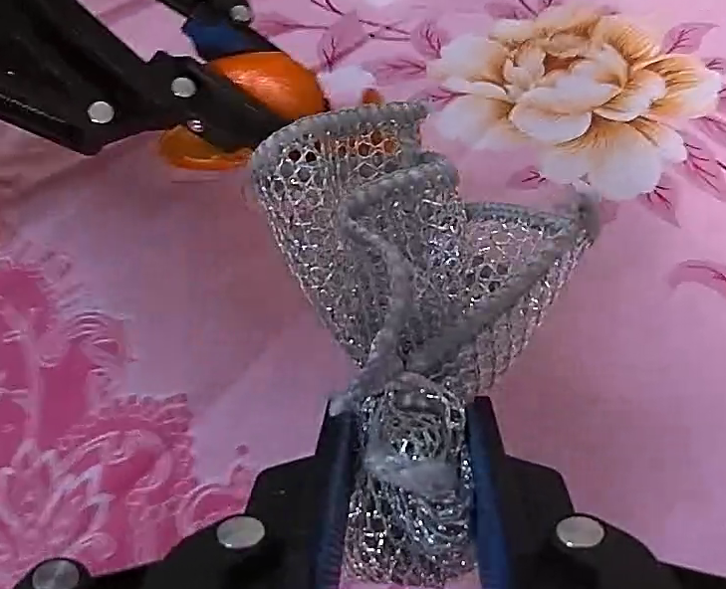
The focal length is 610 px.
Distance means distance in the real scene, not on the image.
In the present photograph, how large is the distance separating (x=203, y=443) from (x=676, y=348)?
0.159m

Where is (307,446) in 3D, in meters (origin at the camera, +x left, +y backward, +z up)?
(0.017, -0.183, -0.046)

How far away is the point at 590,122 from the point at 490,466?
20.7 cm

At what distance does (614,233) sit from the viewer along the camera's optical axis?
0.219 meters

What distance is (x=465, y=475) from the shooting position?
0.102 metres

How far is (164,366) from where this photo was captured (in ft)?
0.662

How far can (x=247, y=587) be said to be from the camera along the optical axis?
0.076 m

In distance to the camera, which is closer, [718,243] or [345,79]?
[718,243]

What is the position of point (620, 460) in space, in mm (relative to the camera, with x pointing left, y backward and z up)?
(-78, -171, -52)

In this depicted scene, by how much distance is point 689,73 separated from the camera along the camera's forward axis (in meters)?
0.267

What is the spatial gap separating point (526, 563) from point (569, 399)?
0.119 meters

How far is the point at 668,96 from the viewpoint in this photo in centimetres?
26.0

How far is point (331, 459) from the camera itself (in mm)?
102

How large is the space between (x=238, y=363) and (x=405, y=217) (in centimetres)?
10.3

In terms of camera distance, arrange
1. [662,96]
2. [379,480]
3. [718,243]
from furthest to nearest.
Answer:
[662,96], [718,243], [379,480]

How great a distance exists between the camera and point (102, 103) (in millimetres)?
158

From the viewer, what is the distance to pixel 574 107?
259mm

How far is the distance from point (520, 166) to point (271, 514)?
0.628 ft

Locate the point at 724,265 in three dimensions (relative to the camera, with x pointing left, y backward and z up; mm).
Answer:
(-138, -206, 10)

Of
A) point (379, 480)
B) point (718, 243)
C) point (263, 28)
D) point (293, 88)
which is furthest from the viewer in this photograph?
point (263, 28)

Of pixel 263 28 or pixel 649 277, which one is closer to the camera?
pixel 649 277

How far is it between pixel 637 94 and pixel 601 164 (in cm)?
5.7

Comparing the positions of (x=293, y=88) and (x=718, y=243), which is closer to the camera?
(x=293, y=88)
